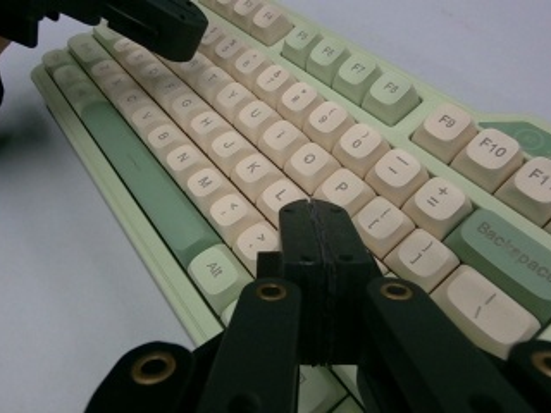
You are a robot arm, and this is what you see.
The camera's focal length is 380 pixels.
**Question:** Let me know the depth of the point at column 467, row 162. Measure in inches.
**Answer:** Looks like 5.3in.

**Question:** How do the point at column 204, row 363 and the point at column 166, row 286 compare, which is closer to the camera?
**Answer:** That's the point at column 204, row 363.

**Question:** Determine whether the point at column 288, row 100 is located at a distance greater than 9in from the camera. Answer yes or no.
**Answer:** no

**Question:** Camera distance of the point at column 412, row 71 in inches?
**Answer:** It's about 8.4in away.

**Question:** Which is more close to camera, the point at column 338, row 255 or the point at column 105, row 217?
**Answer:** The point at column 338, row 255, I think.

